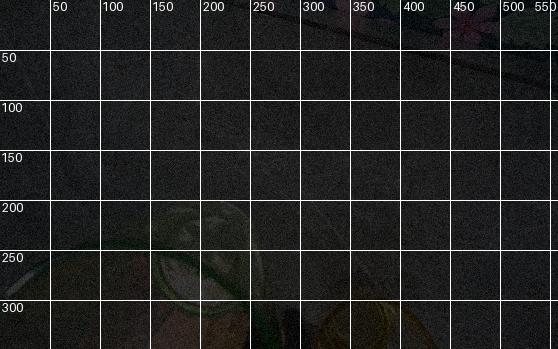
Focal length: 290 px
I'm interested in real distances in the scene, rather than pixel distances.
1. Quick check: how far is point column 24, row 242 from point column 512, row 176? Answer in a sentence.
I get 53.5 centimetres.
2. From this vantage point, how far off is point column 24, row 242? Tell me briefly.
33.2 centimetres.
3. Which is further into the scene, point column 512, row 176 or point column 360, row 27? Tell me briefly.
Farther: point column 360, row 27
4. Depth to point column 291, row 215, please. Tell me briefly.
Somewhere near 30.5 centimetres.
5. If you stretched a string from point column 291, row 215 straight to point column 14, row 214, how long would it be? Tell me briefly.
Approximately 33.1 centimetres.
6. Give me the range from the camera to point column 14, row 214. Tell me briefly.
33.8 centimetres, roughly.
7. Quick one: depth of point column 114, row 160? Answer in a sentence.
Its depth is about 33.3 centimetres.
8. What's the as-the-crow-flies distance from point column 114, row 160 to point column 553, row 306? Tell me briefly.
Just about 46.6 centimetres.
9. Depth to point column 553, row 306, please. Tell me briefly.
27.2 centimetres or so.
